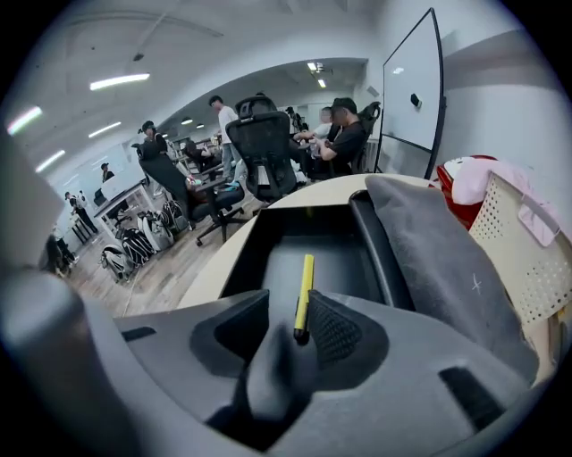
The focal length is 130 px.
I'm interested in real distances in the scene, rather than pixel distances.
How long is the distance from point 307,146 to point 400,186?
3.826 ft

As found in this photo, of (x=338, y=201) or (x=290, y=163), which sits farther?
(x=290, y=163)

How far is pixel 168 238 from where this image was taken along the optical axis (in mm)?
1250

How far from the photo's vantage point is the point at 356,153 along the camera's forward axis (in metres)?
1.008

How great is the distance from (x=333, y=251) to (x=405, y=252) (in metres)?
0.101

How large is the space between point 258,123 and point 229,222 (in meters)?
0.953

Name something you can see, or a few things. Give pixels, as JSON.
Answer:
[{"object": "whiteboard", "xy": [414, 85]}]

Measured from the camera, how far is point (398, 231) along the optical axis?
0.089m

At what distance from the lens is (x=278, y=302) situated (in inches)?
5.27

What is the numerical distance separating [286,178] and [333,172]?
1.503 ft

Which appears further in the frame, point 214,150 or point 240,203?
point 214,150

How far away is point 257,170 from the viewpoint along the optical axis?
3.384 feet

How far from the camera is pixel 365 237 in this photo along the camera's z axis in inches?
4.54

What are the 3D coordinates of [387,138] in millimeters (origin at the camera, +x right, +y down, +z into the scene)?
(1594, -1373, 1609)

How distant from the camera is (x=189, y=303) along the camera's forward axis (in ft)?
0.462

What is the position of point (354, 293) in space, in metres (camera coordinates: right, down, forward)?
(0.072, 0.072, 0.125)

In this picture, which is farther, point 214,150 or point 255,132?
point 214,150

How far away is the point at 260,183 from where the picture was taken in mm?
1079
